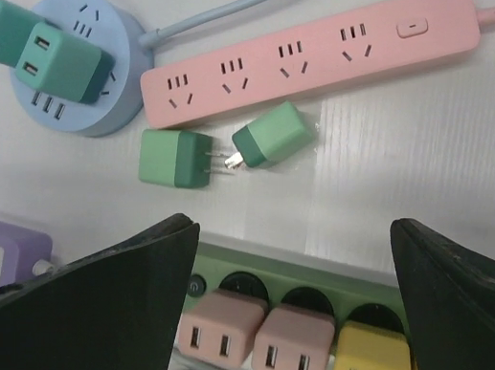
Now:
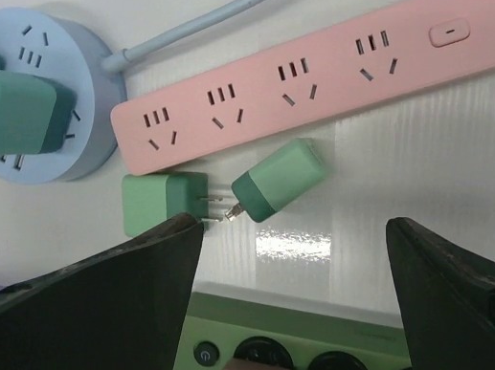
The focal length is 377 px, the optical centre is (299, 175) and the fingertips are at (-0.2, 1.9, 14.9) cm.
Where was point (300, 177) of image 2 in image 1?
[290, 133]
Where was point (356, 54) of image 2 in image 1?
[340, 40]
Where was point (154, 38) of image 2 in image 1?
[182, 21]
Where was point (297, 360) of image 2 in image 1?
[272, 293]
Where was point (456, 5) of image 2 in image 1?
[418, 7]
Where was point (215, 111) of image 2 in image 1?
[226, 79]
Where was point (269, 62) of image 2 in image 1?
[272, 43]
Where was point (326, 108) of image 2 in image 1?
[313, 81]
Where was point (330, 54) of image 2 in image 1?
[320, 39]
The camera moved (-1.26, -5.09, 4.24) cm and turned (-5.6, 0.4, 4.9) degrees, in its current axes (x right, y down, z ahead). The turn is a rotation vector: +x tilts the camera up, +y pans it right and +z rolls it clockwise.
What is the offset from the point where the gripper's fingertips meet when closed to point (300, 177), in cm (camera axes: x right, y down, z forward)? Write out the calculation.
Same point in image 1: (290, 133)
Lens distortion: small
Corrected for the turn = (290, 133) rotated by (5.6, -0.4, -4.9) degrees = (282, 96)
Shift in y = 96 - 177 = -81 px
Pixels from centre = 96 - 175 = -79 px
Depth = (focal length × move down - pixels from centre × move ahead) / shift = (377 × (-5.09) - (-79) × 4.24) / (-81) = (-1918.93 - (-334.96)) / (-81) = -1583.97 / (-81) = 19.6 cm
Right of the camera = (x - centre x) × depth / focal length = (300 - 299) × 19.6 / 377 = 0.1 cm
Down from the camera = (y - centre y) × depth / focal length = (177 - 175) × 19.6 / 377 = 0.1 cm
Offset = (right, down, depth) - fingertips = (0.1, 0.1, 19.6) - (-0.2, 1.9, 14.9) = (0.3, -1.8, 4.7) cm
If I closed now, would that point be between the fingertips? no
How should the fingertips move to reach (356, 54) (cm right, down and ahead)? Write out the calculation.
Same point in image 1: (340, 40)
Lens distortion: small
Corrected for the turn = (340, 40) rotated by (5.6, -0.4, -4.9) degrees = (325, -6)
Shift in y = -6 - 54 = -60 px
Pixels from centre = -6 - 175 = -181 px
Depth = (focal length × move down - pixels from centre × move ahead) / shift = (377 × (-5.09) - (-181) × 4.24) / (-60) = (-1918.93 - (-767.44)) / (-60) = -1151.49 / (-60) = 19.2 cm
Right of the camera = (x - centre x) × depth / focal length = (356 - 299) × 19.2 / 377 = 2.9 cm
Down from the camera = (y - centre y) × depth / focal length = (54 - 175) × 19.2 / 377 = -6.2 cm
Offset = (right, down, depth) - fingertips = (2.9, -6.2, 19.2) - (-0.2, 1.9, 14.9) = (3.1, -8.1, 4.3) cm
If I closed now, would that point be between the fingertips? no
